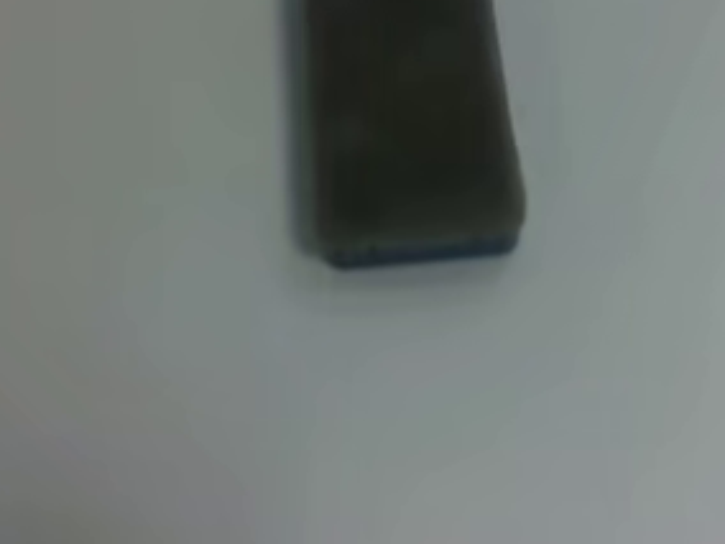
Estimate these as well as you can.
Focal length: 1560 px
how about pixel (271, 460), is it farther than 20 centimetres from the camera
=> yes
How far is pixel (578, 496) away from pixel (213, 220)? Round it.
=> about 13 centimetres
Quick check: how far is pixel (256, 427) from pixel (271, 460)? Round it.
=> about 1 centimetre
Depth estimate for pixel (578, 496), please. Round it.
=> about 40 centimetres
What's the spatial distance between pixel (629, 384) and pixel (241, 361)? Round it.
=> about 10 centimetres
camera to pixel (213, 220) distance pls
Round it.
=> about 44 centimetres
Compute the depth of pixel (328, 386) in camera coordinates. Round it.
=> about 42 centimetres
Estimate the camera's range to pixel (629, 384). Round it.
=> about 41 centimetres
